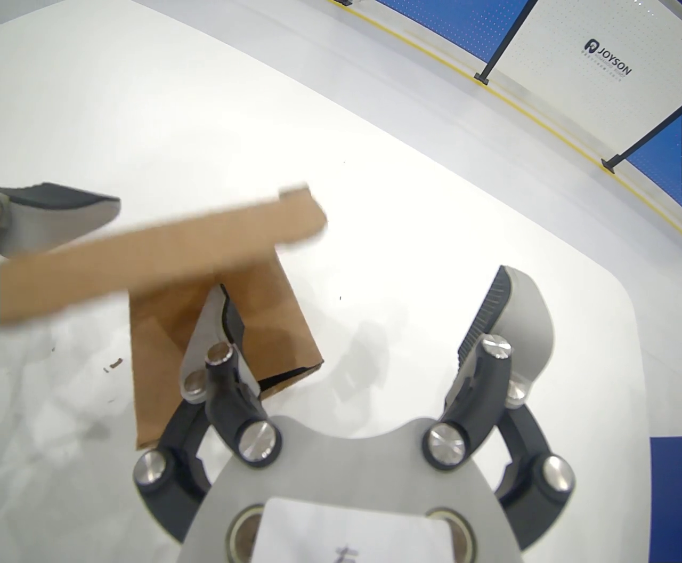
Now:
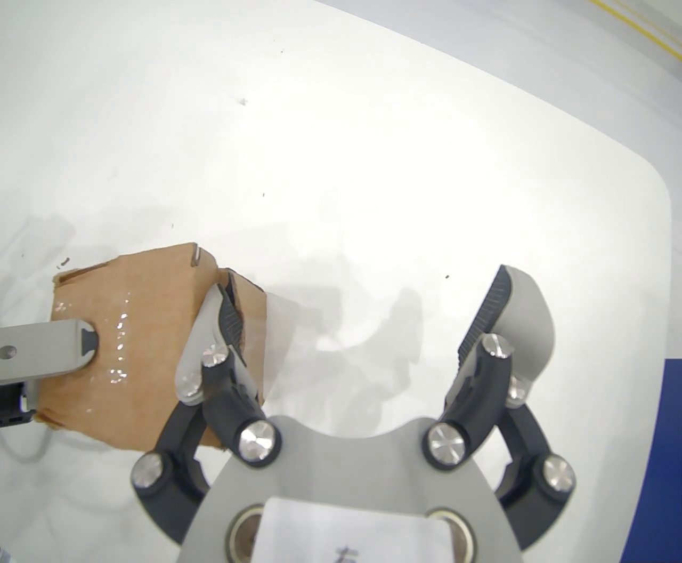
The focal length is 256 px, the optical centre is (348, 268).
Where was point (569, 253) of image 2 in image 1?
[577, 359]
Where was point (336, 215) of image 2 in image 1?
[405, 323]
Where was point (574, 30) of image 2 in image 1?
[514, 142]
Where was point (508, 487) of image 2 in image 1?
on the gripper
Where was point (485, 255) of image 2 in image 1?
hidden
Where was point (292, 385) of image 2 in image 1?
hidden
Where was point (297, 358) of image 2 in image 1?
hidden
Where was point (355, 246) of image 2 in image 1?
[425, 354]
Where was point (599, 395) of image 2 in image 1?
[612, 482]
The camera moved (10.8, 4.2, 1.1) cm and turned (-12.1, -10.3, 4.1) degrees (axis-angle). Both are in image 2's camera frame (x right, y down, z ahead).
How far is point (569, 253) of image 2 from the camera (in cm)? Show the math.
Same point in image 1: (577, 359)
Lens distortion: too large to triangulate
Depth by eye ≈ 23.5 cm
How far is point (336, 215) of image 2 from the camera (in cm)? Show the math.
Same point in image 1: (405, 323)
Lens distortion: small
With the camera's turn undone = (405, 323) rotated by (12.1, 10.3, -4.1) degrees = (456, 264)
Parallax in x = 456 - 336 = 120 px
Pixels from centre = 456 - 348 = 108 px
Depth = (focal length · move right - pixels from centre · move ahead) / parallax = (256 · 10.8 - 108 · 1.1) / 120 = (2764.8 - 118.8) / 120 = 2646 / 120 = 22.1 cm
